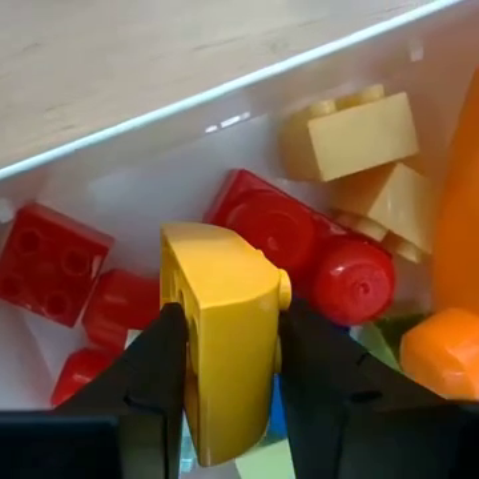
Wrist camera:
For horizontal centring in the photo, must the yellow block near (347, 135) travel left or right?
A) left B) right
A

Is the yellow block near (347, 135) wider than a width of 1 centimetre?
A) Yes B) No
A

